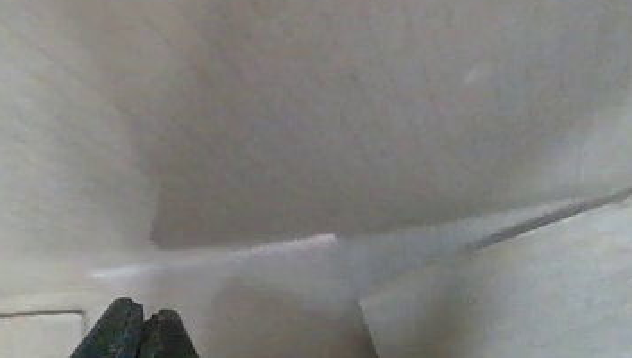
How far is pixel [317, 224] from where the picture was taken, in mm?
Around 170mm.
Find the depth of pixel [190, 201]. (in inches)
6.1in from the camera.
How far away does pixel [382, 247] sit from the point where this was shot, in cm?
About 17.1cm from the camera.
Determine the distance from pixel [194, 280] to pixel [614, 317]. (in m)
They're about 0.089m apart.
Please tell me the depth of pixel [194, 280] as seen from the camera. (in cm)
About 17.9cm from the camera.
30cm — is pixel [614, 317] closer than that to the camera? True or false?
True.
